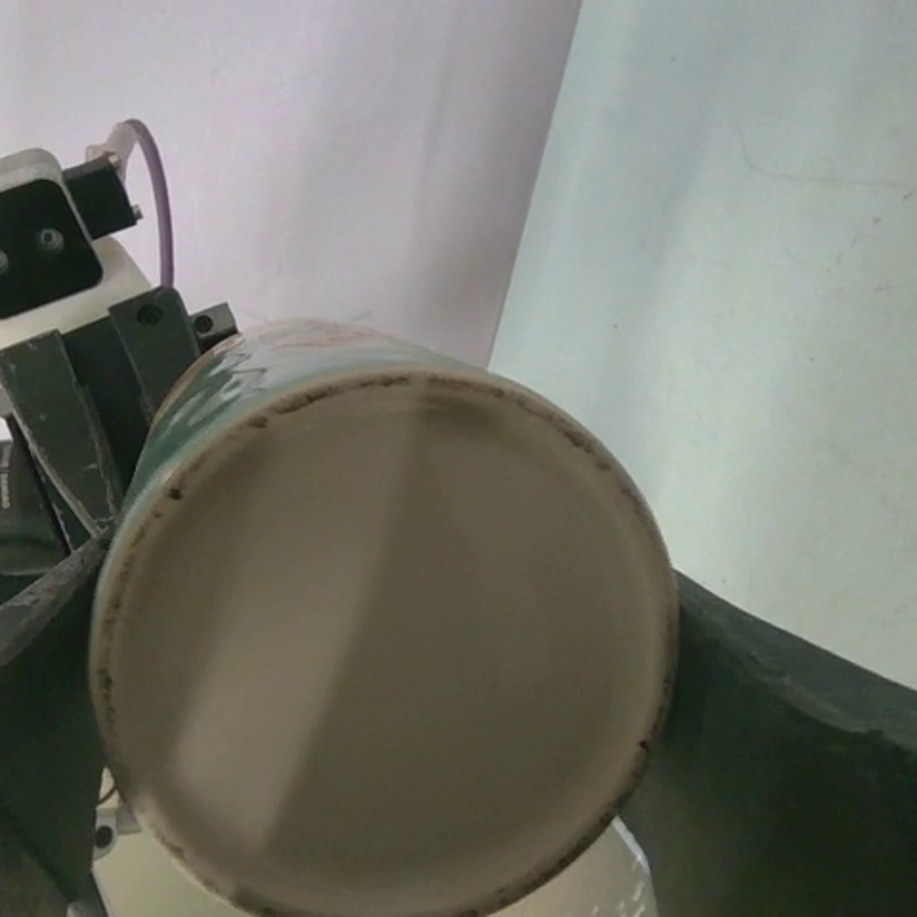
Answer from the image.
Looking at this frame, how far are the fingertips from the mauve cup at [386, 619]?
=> 0.051 meters.
